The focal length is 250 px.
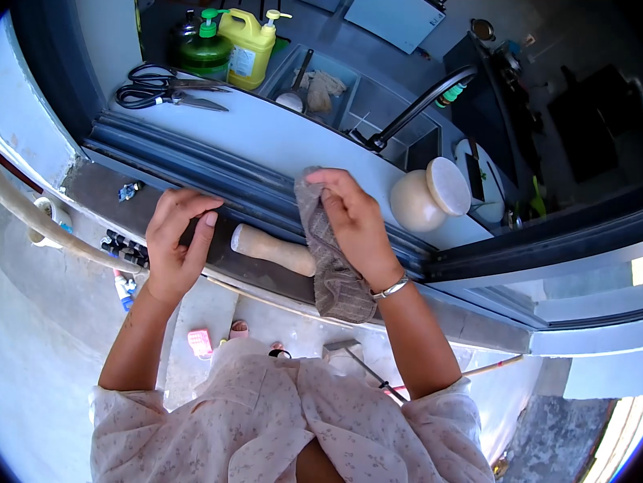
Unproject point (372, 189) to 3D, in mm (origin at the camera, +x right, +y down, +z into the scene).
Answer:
(84, -84, 397)

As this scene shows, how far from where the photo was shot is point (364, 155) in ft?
1.335

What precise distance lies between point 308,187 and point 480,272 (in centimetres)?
25.0

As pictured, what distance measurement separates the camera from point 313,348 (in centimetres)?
137.2

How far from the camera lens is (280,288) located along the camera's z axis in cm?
34.5

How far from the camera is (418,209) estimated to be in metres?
0.362

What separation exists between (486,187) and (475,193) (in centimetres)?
11.4

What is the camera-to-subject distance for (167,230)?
0.207 meters

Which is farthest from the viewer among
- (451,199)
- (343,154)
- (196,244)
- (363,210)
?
(343,154)

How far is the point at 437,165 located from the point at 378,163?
0.122 meters

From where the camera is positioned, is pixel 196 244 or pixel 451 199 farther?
pixel 451 199

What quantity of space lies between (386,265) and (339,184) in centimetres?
10.5

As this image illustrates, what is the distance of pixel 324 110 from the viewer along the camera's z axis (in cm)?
72.0

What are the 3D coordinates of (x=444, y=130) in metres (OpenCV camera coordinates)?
(0.517, -0.460, 0.876)

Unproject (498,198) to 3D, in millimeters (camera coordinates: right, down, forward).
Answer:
(784, -184, 889)

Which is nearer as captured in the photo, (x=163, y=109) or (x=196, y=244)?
(x=196, y=244)

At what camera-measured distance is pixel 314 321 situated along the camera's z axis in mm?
1394

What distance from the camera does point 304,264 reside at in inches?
12.82

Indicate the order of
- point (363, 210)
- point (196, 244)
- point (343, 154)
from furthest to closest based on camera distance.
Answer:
point (343, 154) → point (363, 210) → point (196, 244)

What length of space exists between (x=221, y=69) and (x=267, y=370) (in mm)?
596

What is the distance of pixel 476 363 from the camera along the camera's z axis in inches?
82.21

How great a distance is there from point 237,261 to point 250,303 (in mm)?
998
